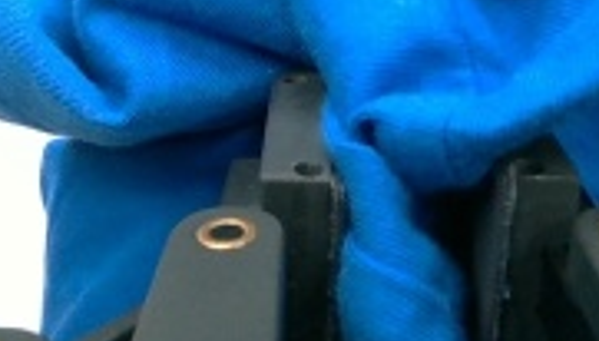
What's the distance from my viewpoint to the spot at (286, 117)? [centimeters] Roughly is fine. Answer in a sentence.
That's 9 cm.

What is the depth value of the spot at (445, 329)? [centimeters] Roughly is fine. Answer in a sentence.
It's 8 cm away.

What distance separates the spot at (104, 87) from the spot at (478, 269)? [centimeters] Roughly is fine. Tell me briefly.
approx 5 cm

Say the depth of the spot at (253, 31). [centimeters] Roughly is fine. Tell me briefly.
Roughly 9 cm.

